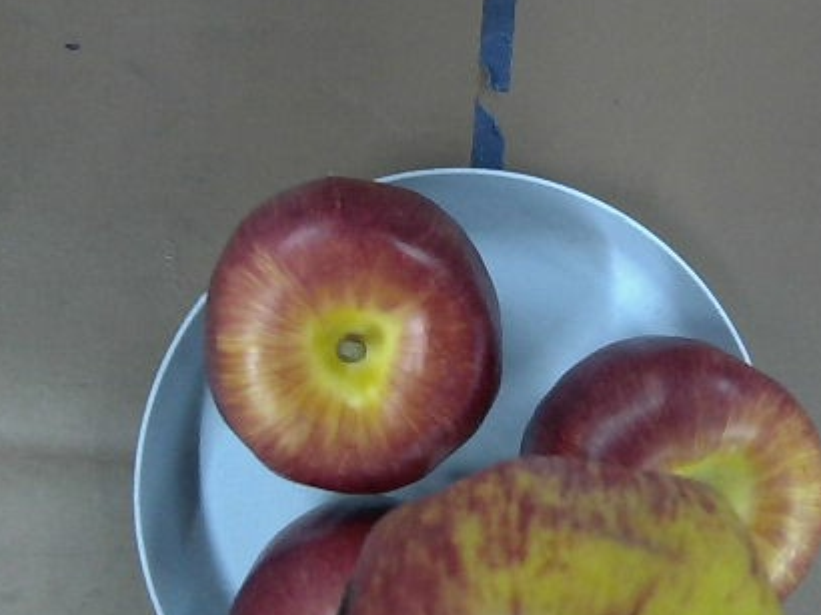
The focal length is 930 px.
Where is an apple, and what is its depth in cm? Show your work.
Location: (353, 327)
Opposite edges: (353, 179), (353, 491)
Size in pixels = 491 - 179 = 312 px
Actual size ≈ 7.3 cm
Distance = focal length · actual size / size in pixels = 930 · 7.3 / 312 = 21.8 cm
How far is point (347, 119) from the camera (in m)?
0.279
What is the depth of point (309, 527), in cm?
23.4
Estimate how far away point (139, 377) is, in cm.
27.5
